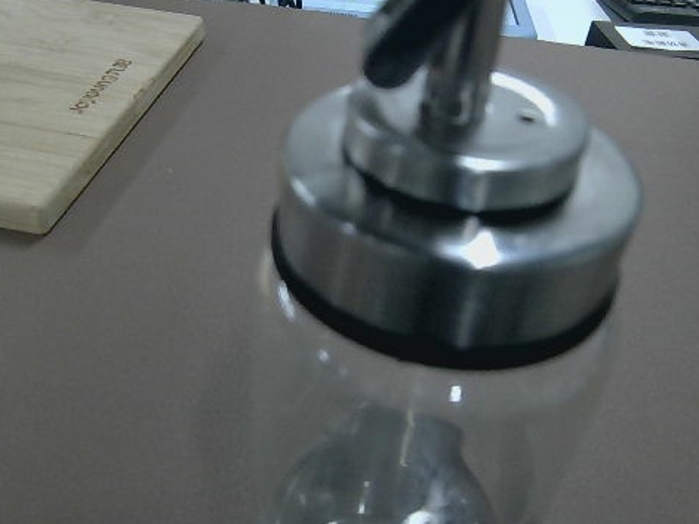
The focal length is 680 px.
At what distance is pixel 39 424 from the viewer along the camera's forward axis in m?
0.244

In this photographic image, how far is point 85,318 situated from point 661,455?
234 mm

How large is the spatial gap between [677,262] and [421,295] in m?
0.299

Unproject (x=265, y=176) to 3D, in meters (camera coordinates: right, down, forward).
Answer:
(-0.046, -0.046, 0.373)

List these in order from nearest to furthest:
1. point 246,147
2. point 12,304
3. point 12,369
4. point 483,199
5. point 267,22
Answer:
point 483,199, point 12,369, point 12,304, point 246,147, point 267,22

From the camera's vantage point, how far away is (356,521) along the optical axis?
220mm

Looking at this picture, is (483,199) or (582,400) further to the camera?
(582,400)

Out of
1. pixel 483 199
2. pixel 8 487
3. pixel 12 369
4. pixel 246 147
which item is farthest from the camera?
pixel 246 147

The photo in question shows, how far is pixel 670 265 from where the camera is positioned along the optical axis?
0.347 metres

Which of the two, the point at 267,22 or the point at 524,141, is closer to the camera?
the point at 524,141

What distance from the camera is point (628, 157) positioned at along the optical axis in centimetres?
42.3

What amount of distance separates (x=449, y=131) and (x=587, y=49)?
506 millimetres

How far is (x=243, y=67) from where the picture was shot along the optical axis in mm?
468

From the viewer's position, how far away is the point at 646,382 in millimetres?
286

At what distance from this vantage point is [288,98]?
0.441m

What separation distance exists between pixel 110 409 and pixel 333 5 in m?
0.627

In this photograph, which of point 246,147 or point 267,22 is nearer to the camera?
point 246,147

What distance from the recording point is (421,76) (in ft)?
0.310

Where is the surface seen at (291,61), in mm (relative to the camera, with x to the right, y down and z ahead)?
(-41, -141, 482)

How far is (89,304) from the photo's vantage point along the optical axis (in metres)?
0.290

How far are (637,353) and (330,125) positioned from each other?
23.7 centimetres

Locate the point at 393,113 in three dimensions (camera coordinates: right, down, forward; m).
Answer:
(0.006, -0.021, 0.097)

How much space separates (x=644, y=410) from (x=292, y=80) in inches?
11.96
